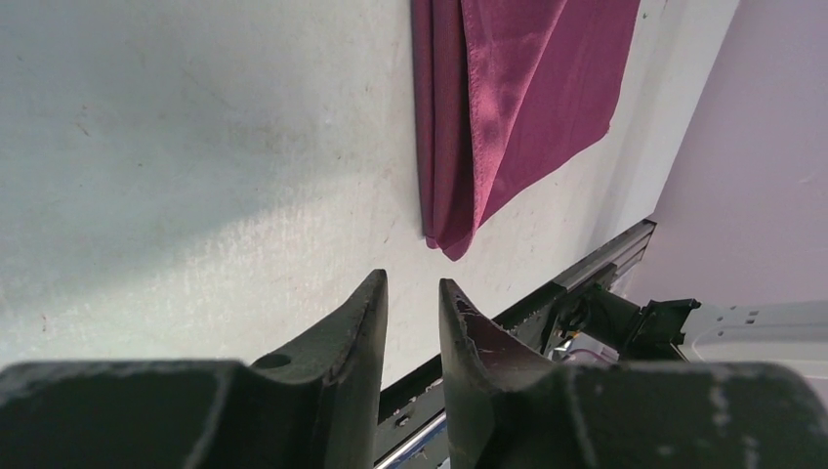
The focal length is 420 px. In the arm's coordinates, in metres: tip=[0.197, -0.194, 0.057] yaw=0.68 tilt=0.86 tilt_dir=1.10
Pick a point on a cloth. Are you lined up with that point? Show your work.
Cloth: pixel (521, 59)
Spot straight below the gripper: (323, 234)
Error right in the picture ≈ 0.121 m
Error up in the picture ≈ 0.057 m
Picture right, in the arm's axes = (cos(yaw), sin(yaw)) = (cos(0.68), sin(0.68)) = (0.778, 0.629)
Picture up, in the arm's axes = (-sin(yaw), cos(yaw)) = (-0.629, 0.778)
Move = error right × picture right + error up × picture up = 0.121 × (0.778, 0.629) + 0.057 × (-0.629, 0.778) = (0.058, 0.120) m
Goal = tip + move = (0.197, -0.194) + (0.058, 0.120) = (0.255, -0.074) m
Length of the move = √(0.058² + 0.120²) = 0.133 m
Lined up (within 0.02 m)? 0.133 ≥ 0.02, so no
